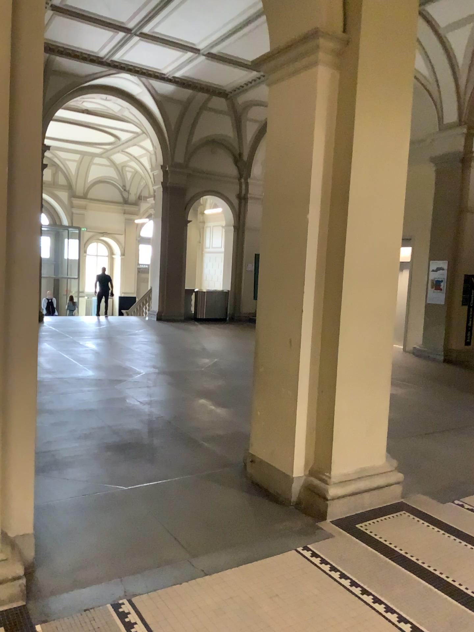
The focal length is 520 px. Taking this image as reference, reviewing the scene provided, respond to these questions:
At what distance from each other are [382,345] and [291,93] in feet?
6.26

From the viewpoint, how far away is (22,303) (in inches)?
104

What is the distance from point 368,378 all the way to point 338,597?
150 cm

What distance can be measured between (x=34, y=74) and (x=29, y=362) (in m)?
1.41

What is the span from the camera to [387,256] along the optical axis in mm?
3725

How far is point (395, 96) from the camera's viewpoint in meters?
3.65

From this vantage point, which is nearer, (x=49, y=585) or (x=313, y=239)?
(x=49, y=585)

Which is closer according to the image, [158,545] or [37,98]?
[37,98]

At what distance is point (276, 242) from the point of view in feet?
12.7

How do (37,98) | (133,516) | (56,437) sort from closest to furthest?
(37,98)
(133,516)
(56,437)

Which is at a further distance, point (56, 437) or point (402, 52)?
point (56, 437)

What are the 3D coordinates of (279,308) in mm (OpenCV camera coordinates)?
(316, -3, 3865)

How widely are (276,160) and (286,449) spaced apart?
2.12 meters

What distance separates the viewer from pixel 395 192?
12.3ft

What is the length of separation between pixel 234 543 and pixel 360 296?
1789mm

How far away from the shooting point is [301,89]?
3.67 meters

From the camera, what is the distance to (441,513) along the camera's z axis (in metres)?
3.65

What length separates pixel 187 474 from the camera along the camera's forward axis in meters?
4.19

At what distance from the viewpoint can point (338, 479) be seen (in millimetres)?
3658

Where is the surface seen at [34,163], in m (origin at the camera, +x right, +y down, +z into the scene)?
(-1.00, -0.73, 2.61)

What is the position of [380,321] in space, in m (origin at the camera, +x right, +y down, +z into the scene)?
(1.02, 0.08, 3.70)

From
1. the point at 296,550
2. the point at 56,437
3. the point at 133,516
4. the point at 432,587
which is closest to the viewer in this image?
the point at 432,587

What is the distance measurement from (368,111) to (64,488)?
3.39m
